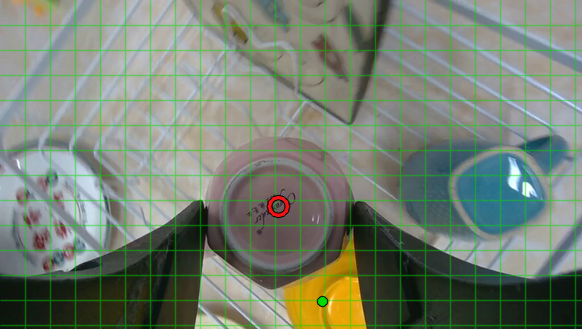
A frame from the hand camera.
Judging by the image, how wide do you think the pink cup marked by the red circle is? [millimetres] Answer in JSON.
{"answer_mm": 64}
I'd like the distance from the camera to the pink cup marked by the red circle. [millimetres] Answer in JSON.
{"answer_mm": 124}
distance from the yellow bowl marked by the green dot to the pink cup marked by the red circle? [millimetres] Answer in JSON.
{"answer_mm": 146}
